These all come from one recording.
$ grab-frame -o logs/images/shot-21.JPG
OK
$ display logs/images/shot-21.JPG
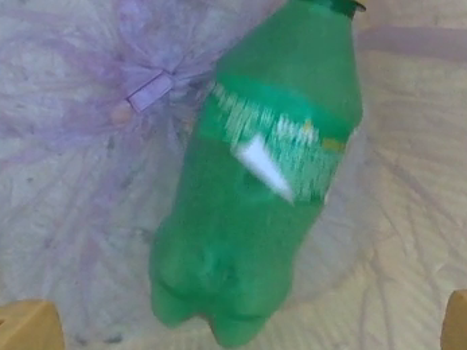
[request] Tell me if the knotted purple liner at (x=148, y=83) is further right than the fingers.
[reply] No
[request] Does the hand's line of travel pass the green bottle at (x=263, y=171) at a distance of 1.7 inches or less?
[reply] Yes
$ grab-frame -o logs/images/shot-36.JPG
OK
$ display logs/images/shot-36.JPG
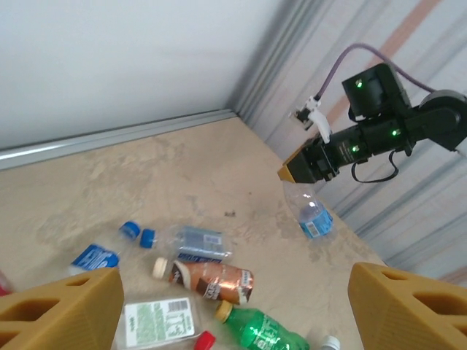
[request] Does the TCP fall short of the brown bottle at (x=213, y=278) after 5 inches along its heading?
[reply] Yes
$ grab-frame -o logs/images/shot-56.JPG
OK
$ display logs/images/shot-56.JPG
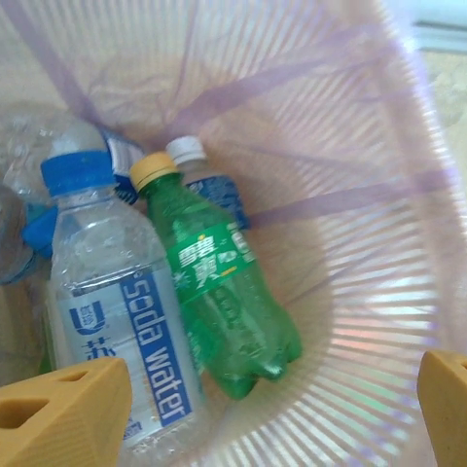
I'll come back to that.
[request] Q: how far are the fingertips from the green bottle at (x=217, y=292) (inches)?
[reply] 5.0 inches
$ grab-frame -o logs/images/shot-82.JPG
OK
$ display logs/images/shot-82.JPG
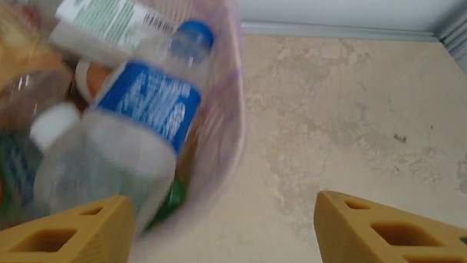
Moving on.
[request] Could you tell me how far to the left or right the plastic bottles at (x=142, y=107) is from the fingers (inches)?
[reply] Left 1.6 inches
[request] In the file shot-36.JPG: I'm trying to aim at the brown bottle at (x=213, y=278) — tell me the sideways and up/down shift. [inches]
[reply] Left 1.2 inches, down 11.0 inches
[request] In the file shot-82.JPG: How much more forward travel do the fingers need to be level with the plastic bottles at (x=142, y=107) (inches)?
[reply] 2.7 inches
